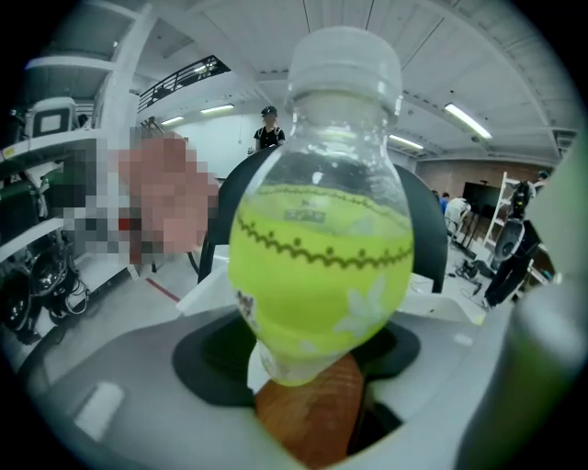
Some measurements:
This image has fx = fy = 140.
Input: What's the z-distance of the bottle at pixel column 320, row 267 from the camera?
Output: 5.8 centimetres
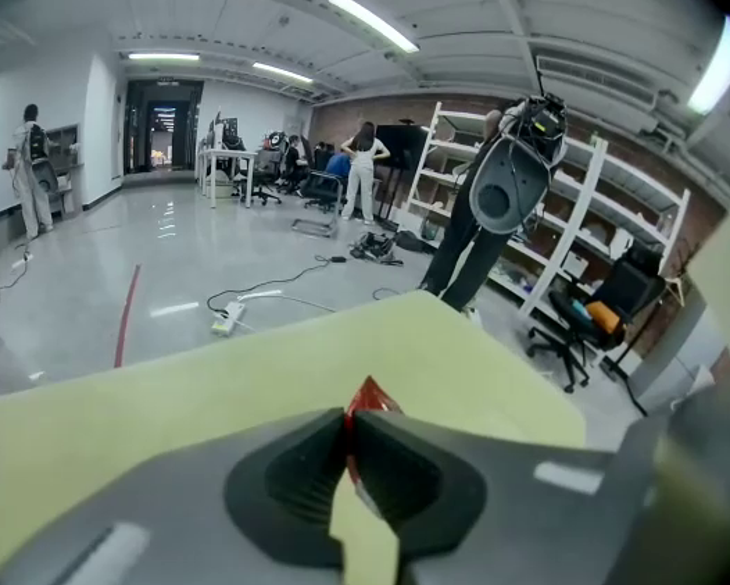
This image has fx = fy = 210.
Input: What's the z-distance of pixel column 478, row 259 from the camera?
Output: 115.7 centimetres
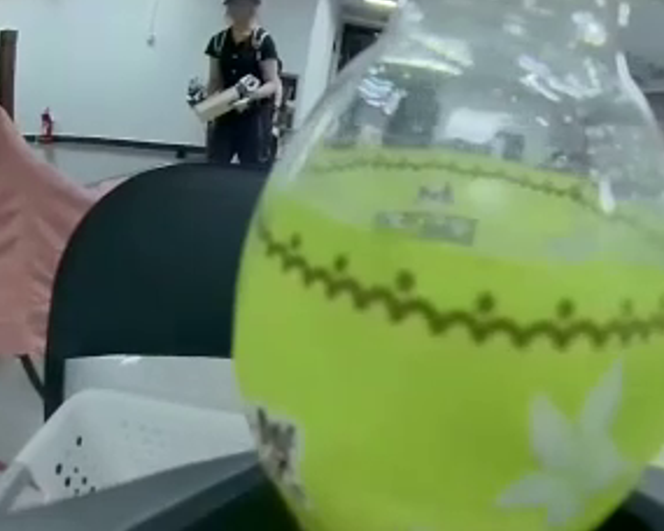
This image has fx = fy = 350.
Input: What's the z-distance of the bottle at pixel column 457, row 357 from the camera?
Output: 5.5 centimetres
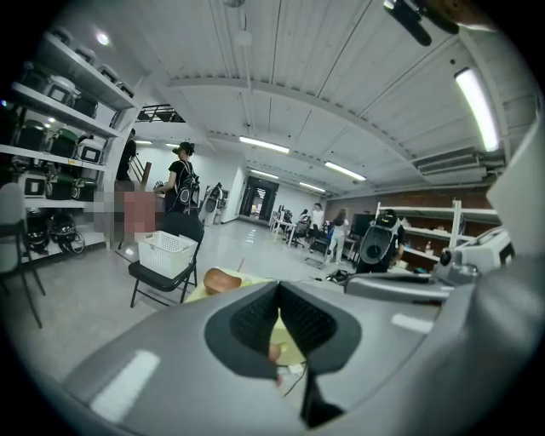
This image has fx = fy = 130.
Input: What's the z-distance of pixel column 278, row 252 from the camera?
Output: 323.3 centimetres
